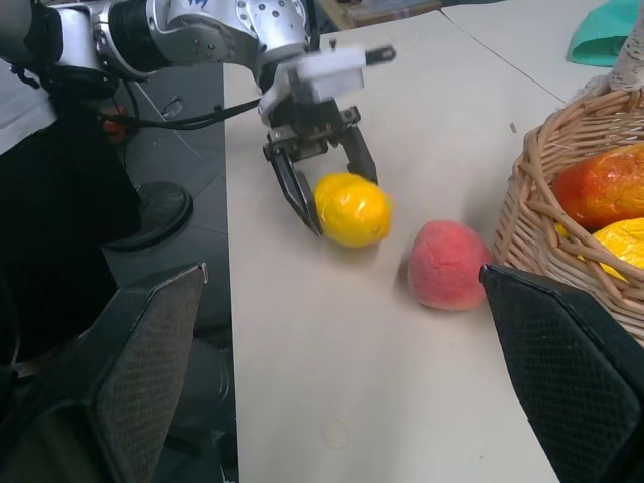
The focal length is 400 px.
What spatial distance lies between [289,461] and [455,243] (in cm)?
16.3

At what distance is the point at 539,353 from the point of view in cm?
7.5

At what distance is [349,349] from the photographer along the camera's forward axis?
10.40 inches

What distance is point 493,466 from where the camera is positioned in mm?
208

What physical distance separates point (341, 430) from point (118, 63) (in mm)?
330

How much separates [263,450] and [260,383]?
40 millimetres

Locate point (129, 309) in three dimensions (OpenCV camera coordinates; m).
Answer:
(-0.032, 0.012, 0.068)

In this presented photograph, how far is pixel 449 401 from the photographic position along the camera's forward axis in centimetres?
23.4

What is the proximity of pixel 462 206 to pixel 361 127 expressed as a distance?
16.5 cm

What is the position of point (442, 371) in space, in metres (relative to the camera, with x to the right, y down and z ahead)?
(0.077, 0.082, 0.247)

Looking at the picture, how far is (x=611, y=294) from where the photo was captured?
6.92 inches

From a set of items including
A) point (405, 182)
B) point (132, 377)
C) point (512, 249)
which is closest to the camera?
point (132, 377)

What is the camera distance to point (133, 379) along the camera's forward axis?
0.062 m

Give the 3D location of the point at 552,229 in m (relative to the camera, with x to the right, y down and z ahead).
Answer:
(0.117, -0.005, 0.197)

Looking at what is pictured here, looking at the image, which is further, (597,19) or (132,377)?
(597,19)

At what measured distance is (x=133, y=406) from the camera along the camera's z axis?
62 mm

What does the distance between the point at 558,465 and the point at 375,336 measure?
0.201m

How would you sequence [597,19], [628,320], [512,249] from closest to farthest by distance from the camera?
[628,320] < [512,249] < [597,19]

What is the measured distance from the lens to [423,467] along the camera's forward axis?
8.34 inches

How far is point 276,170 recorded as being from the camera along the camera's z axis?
0.302 metres

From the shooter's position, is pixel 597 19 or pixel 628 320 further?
pixel 597 19

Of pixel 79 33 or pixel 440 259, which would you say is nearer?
pixel 440 259

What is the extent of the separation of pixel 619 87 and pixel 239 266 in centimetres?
29.4
